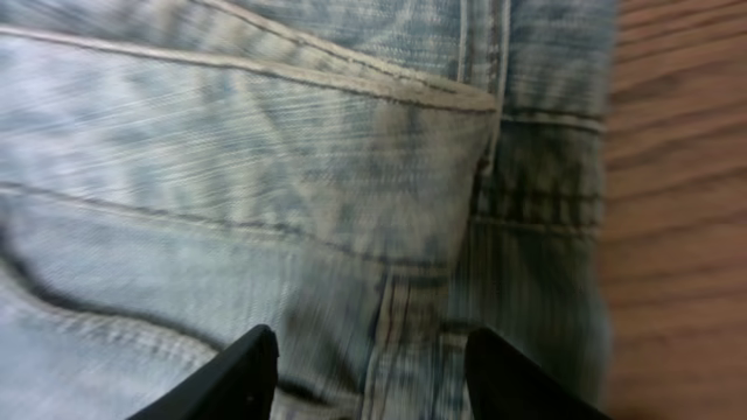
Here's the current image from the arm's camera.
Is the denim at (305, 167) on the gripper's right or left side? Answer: left
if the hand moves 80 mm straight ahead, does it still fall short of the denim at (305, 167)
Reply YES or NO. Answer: NO
